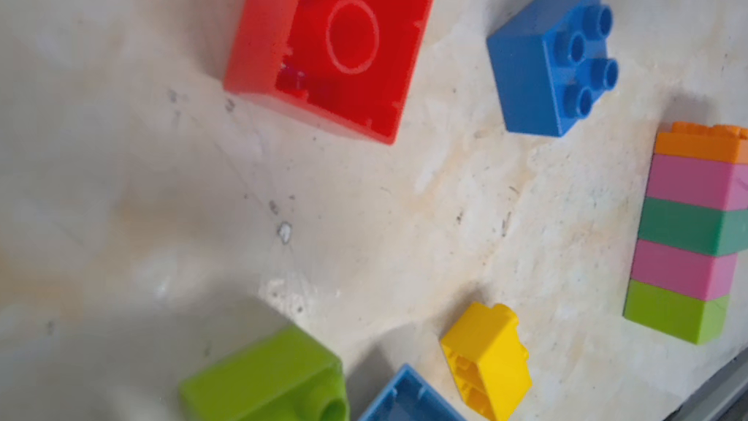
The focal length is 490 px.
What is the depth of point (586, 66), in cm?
14.6
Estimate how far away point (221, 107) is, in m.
0.101
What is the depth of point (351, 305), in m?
0.131
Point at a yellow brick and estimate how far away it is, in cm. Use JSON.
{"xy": [486, 354], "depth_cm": 14.7}
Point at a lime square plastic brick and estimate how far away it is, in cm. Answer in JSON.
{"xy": [266, 403], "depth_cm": 9.6}
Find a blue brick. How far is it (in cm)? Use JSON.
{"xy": [554, 68], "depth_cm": 13.7}
